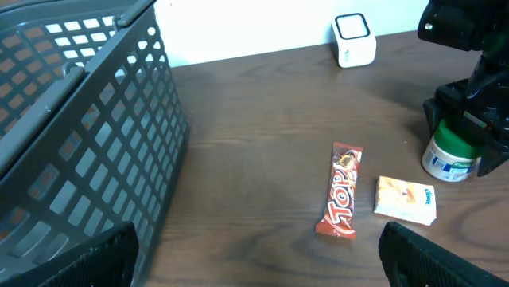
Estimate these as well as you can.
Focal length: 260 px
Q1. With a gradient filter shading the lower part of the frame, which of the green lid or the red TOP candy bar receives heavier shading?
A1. the red TOP candy bar

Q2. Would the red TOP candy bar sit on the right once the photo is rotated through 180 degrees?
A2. no

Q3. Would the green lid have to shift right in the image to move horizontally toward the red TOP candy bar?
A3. no

